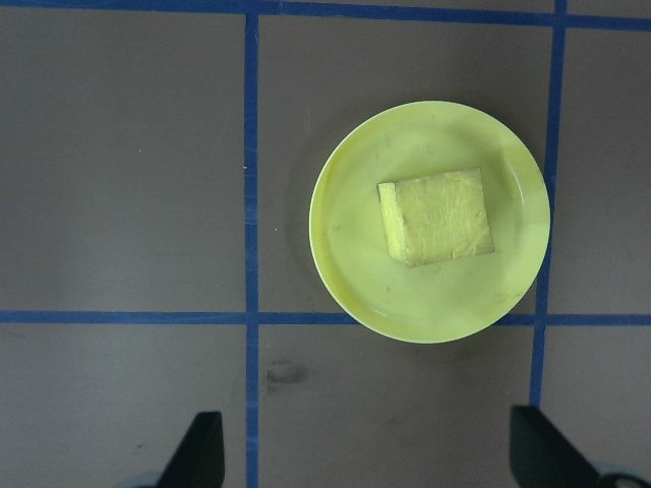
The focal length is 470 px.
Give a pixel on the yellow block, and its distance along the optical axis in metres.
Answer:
(435,217), 0.326 metres

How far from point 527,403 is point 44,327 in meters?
0.400

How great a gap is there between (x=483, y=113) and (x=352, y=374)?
0.230m

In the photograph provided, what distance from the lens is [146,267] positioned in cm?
36.8

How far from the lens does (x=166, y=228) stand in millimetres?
365

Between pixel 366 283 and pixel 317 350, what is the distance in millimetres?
69

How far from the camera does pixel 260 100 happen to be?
14.03 inches

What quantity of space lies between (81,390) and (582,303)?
0.415 meters

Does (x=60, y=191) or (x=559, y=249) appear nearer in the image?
(x=60, y=191)

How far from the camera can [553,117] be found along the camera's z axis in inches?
14.55

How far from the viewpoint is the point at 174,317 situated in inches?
14.73

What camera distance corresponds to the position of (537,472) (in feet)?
0.415

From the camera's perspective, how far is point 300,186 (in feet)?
1.201

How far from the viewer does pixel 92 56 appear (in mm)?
346

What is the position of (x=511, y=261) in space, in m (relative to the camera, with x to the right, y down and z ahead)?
(0.145, 0.015, 0.375)

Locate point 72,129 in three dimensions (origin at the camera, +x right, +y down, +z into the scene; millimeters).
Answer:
(-193, -85, 352)

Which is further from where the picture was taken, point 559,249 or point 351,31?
point 559,249

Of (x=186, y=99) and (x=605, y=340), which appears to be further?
(x=605, y=340)

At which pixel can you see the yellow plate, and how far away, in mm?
(356, 254), 371 mm
